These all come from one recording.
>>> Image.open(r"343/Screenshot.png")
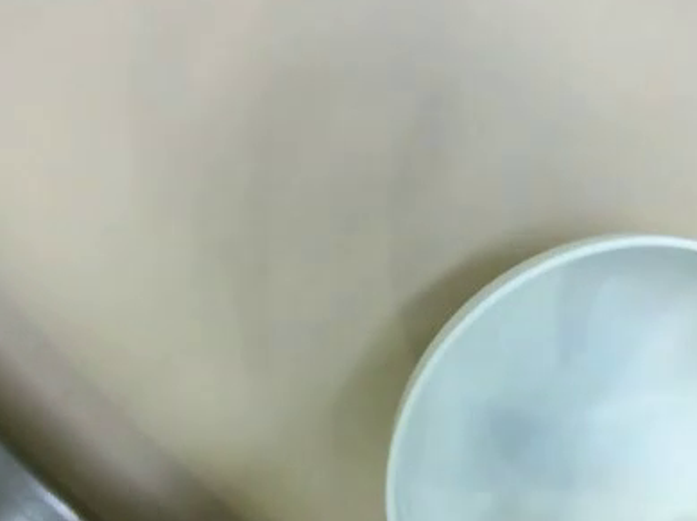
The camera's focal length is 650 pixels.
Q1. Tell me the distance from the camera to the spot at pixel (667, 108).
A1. 17 cm

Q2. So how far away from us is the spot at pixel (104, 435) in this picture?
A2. 18 cm

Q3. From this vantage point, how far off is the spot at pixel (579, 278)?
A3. 17 cm

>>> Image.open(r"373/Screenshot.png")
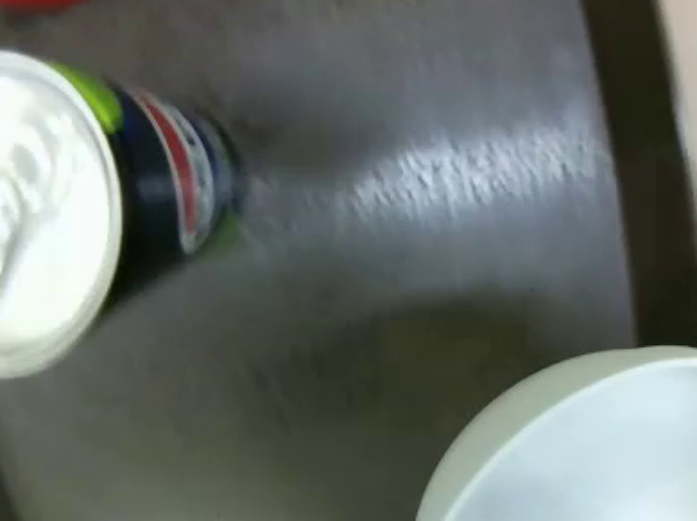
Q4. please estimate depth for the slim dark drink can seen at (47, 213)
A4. 9 cm

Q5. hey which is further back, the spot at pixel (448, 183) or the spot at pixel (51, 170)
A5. the spot at pixel (448, 183)

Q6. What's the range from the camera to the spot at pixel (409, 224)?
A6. 21 cm

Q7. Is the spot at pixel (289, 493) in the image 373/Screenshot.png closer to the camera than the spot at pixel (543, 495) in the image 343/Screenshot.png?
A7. no

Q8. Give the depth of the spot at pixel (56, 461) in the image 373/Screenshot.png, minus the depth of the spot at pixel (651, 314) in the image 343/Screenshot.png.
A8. 5 cm

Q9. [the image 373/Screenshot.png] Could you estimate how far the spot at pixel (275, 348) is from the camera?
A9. 22 cm

